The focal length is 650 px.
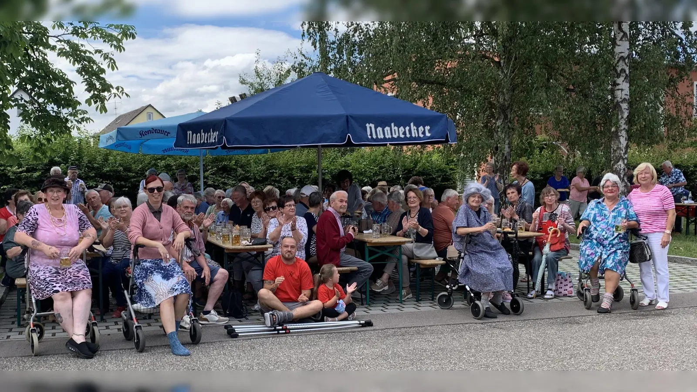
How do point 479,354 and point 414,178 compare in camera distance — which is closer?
point 479,354

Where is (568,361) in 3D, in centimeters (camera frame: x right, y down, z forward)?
(179, 135, 532)

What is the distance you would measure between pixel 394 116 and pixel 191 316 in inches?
124

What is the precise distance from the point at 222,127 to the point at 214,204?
147 inches

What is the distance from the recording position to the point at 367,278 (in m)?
7.97

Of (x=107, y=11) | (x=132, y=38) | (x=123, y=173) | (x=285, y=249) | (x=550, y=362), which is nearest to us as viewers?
(x=107, y=11)

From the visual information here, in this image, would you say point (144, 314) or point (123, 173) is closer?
point (144, 314)

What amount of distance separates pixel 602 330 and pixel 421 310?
2.02 m

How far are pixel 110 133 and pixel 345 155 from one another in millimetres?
9619

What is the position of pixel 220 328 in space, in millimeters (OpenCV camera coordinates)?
(-1327, 1376, 6785)

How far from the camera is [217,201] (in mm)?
10391

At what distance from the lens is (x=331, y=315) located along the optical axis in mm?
6945

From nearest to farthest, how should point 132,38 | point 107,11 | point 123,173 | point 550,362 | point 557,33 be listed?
point 107,11 → point 132,38 → point 557,33 → point 550,362 → point 123,173

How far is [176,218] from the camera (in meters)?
6.42

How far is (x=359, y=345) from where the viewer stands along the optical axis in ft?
19.8

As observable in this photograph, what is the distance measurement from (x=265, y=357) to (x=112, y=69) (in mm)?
7870

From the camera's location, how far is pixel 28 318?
7.22 meters

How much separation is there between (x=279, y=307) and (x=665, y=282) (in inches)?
178

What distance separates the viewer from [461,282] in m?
7.45

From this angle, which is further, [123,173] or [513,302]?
[123,173]

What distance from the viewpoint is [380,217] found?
9609mm

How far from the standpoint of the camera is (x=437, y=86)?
629 inches

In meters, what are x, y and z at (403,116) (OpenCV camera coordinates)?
(0.63, -0.92, 7.55)
